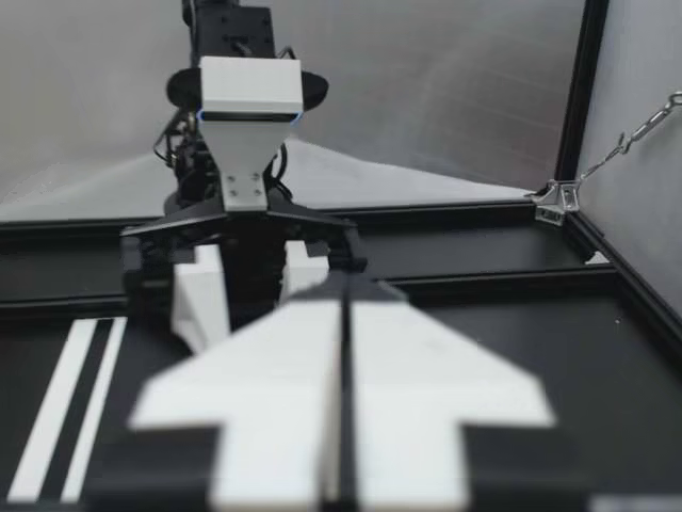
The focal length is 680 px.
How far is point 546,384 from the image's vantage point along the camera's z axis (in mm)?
573

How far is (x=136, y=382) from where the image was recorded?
559 millimetres

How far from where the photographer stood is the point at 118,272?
2.356 feet

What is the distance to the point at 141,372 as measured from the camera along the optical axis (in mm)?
569

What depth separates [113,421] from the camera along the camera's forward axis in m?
0.520

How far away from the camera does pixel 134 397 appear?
54.4cm
